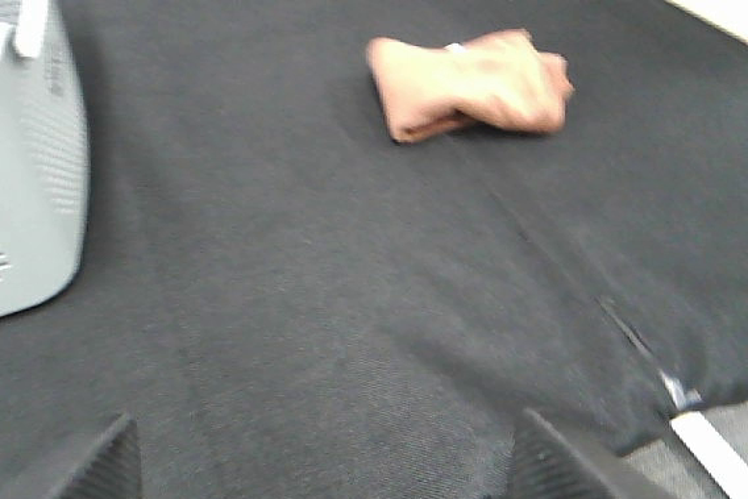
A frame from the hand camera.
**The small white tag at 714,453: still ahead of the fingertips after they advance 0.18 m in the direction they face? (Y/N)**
Y

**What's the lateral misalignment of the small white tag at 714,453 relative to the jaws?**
Estimate: 24.3 cm right.

